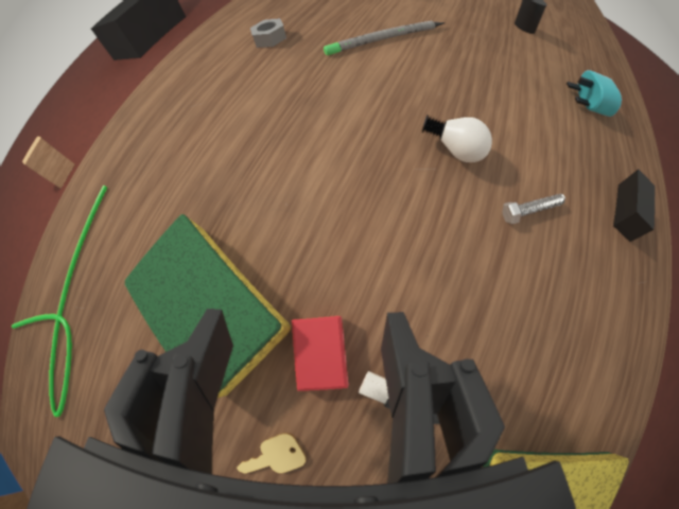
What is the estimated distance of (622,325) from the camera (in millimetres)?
138

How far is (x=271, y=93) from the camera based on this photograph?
0.213m

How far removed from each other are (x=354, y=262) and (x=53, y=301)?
277mm

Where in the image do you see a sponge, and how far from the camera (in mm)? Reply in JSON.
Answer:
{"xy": [196, 286], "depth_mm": 143}

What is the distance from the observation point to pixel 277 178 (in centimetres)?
18.8

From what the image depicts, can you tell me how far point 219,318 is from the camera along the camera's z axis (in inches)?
3.71

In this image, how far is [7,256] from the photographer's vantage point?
125.6 centimetres

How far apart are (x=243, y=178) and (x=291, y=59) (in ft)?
0.438

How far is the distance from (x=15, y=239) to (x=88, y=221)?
2.592m

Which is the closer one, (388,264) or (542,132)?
(388,264)

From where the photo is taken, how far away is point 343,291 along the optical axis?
16.3 centimetres

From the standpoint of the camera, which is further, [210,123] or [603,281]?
[210,123]

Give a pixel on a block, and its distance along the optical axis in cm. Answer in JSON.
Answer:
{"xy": [319, 353], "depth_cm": 14.1}

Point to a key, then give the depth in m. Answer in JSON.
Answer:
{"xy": [277, 455], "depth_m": 0.135}

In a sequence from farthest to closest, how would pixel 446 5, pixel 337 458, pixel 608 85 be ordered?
pixel 446 5 → pixel 608 85 → pixel 337 458

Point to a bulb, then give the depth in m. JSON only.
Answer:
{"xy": [462, 137], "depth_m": 0.159}

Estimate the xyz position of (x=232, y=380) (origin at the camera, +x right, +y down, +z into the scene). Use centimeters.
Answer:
(-5.5, 6.5, 13.5)

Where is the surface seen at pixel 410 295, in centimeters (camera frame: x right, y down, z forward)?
(3.9, 2.3, 15.9)

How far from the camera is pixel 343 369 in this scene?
138mm

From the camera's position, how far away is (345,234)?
17.2cm

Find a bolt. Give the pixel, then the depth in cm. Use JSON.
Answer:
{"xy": [517, 211], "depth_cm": 15.5}

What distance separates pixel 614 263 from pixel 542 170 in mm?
92
